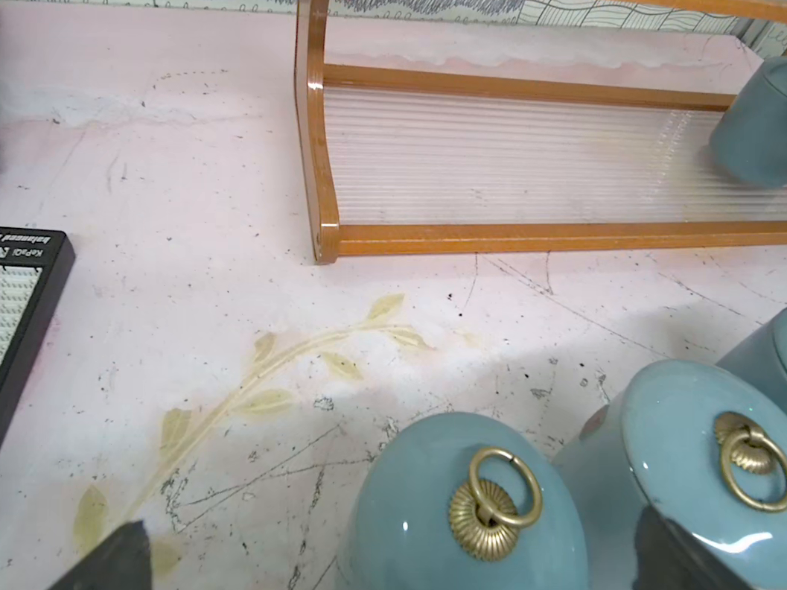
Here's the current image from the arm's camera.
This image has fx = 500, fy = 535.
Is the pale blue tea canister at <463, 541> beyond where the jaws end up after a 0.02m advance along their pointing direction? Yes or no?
Yes.

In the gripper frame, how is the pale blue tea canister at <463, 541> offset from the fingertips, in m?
Right 0.019m, down 0.044m, forward 0.034m.

